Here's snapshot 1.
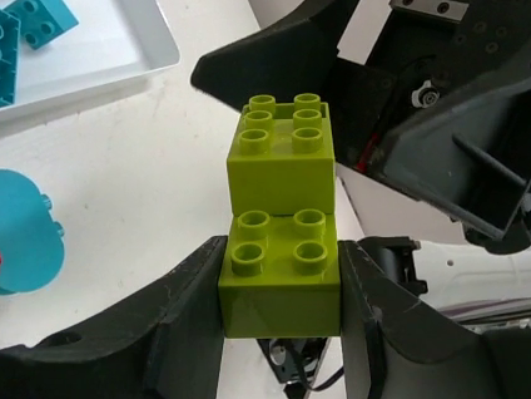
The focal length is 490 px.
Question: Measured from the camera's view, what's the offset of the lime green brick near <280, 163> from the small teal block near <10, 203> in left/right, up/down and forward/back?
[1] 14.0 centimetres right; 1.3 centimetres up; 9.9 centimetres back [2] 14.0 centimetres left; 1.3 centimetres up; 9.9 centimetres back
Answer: [1] 14.0 centimetres right; 1.3 centimetres up; 9.9 centimetres back

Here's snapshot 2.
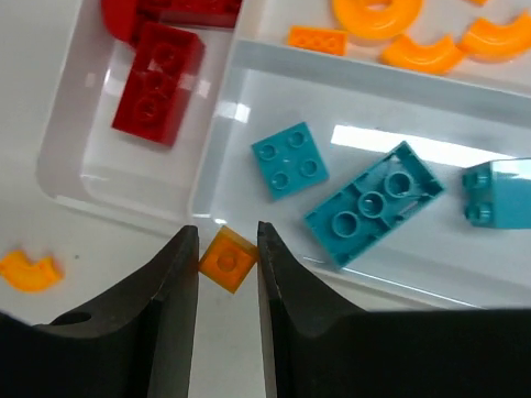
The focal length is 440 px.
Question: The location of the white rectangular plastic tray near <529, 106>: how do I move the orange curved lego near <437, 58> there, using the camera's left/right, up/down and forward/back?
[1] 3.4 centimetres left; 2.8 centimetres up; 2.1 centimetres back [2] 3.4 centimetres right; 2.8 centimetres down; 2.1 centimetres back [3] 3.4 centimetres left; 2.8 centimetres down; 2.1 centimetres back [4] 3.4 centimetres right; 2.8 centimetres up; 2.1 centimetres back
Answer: [2] 3.4 centimetres right; 2.8 centimetres down; 2.1 centimetres back

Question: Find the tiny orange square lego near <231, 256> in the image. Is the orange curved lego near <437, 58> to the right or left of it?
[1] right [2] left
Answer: [1] right

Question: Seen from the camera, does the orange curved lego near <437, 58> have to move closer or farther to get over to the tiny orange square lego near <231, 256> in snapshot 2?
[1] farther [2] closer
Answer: [2] closer

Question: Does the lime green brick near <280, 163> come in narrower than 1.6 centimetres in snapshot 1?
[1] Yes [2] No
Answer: [2] No

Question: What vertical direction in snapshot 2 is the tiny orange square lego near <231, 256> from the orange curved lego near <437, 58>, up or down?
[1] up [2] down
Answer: [2] down

